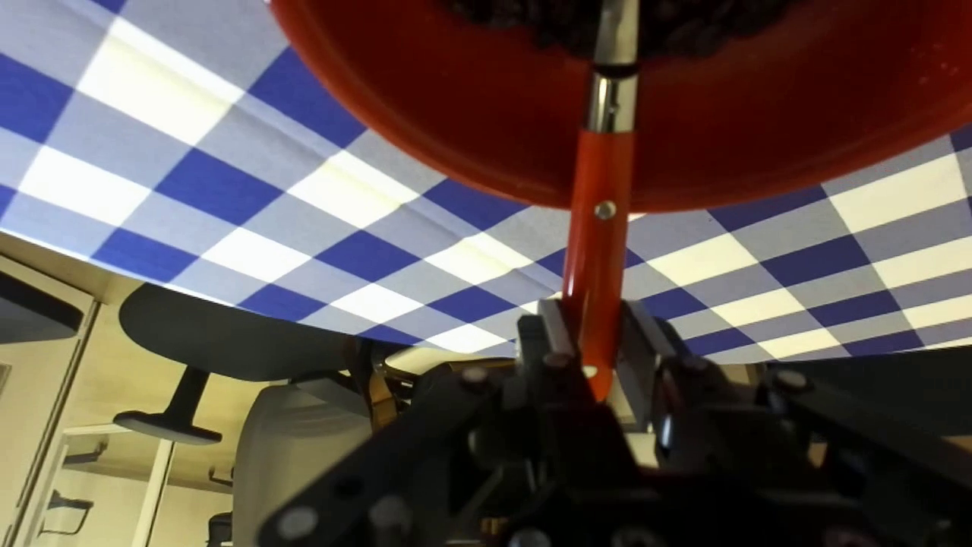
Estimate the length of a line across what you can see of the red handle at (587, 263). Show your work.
Physical span ≈ 1.6 cm
Edge pixels: (565, 261), (623, 267)
Apparent span = √((623 - 565)² + (267 - 261)²) = 58 px
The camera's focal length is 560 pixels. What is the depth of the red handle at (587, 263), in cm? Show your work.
Distance = focal length × physical span / apparent span = 560 × 1.6 / 58 = 15.4 cm
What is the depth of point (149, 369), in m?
2.225
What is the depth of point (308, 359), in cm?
109.3
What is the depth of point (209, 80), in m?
0.193
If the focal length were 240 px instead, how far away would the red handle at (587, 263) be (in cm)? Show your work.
Distance = focal length × physical span / apparent span = 240 × 1.6 / 58 = 6.6 cm
